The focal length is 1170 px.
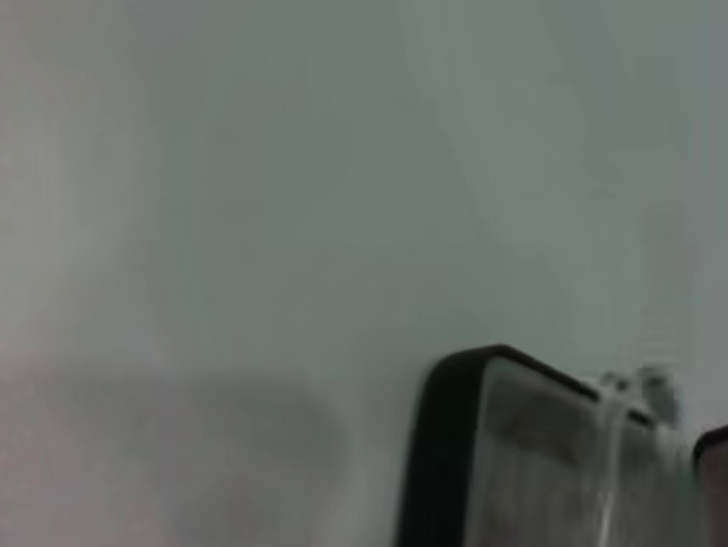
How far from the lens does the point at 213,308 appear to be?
0.185 m

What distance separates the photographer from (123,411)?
0.569ft

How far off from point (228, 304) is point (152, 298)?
13 millimetres

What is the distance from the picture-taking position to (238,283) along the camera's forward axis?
18.9 centimetres

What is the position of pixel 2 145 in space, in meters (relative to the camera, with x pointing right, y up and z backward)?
(-0.050, 0.018, -0.167)

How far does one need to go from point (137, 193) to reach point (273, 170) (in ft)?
0.088

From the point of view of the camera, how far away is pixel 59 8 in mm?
176

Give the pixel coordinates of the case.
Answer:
[442,526]

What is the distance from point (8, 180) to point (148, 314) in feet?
0.093

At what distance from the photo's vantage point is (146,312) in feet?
0.582

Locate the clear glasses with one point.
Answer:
[608, 526]

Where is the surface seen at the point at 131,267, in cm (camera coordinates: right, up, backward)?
(-3.4, 0.1, -17.6)

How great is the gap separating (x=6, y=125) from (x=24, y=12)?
0.70 inches

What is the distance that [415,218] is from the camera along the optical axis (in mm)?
216

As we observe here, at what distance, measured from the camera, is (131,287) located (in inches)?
6.93

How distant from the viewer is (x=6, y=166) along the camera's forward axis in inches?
6.55
